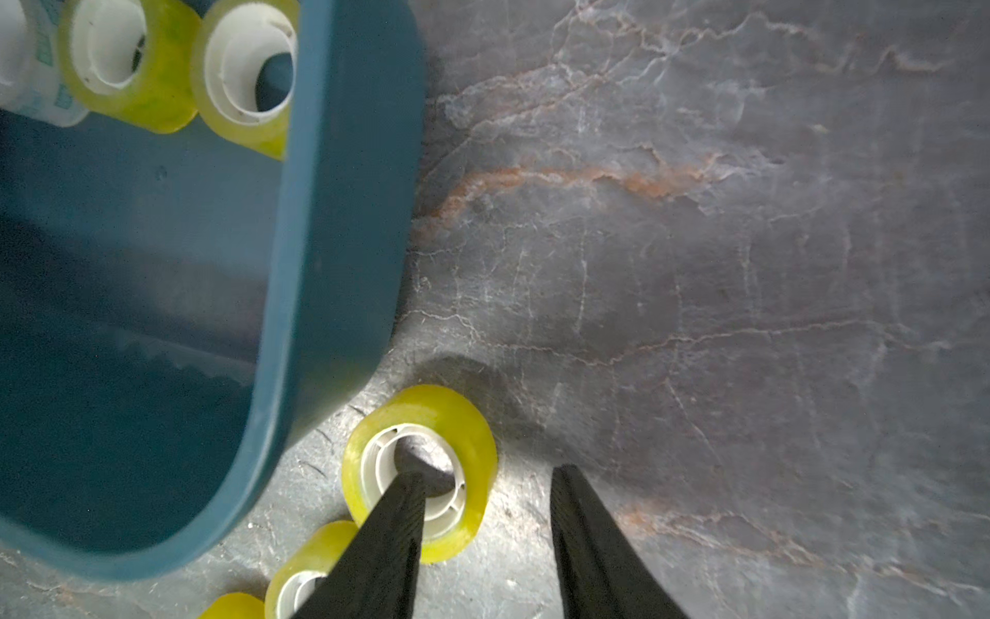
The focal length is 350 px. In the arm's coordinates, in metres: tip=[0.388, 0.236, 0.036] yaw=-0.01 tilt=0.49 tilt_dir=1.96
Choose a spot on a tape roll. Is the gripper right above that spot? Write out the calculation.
Tape roll: pixel (125, 42)
Where the gripper would land: (500, 469)
Error right in the image ≈ -0.139 m
Error up in the image ≈ 0.138 m
Image right, in the arm's axes = (cos(yaw), sin(yaw)) = (cos(-0.01), sin(-0.01)) = (1.000, -0.010)
Image up, in the arm's axes = (-sin(yaw), cos(yaw)) = (0.010, 1.000)
Move = error right × image right + error up × image up = -0.139 × (1.000, -0.010) + 0.138 × (0.010, 1.000) = (-0.138, 0.139) m
Goal = tip + move = (0.388, 0.236) + (-0.138, 0.139) = (0.250, 0.375) m
Distance to move = √((-0.138)² + 0.139²) = 0.196 m
Lined up (within 0.02 m)? 0.196 ≥ 0.02, so no
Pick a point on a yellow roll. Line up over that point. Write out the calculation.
Yellow roll: pixel (249, 31)
Where the gripper would land: (500, 469)
Error right in the image ≈ -0.082 m
Error up in the image ≈ 0.132 m
Image right, in the arm's axes = (cos(yaw), sin(yaw)) = (cos(-0.01), sin(-0.01)) = (1.000, -0.010)
Image up, in the arm's axes = (-sin(yaw), cos(yaw)) = (0.010, 1.000)
Move = error right × image right + error up × image up = -0.082 × (1.000, -0.010) + 0.132 × (0.010, 1.000) = (-0.081, 0.133) m
Goal = tip + move = (0.388, 0.236) + (-0.081, 0.133) = (0.307, 0.369) m
Distance to move = √((-0.081)² + 0.133²) = 0.156 m
Lined up to begin with (within 0.02 m)? 0.156 ≥ 0.02, so no
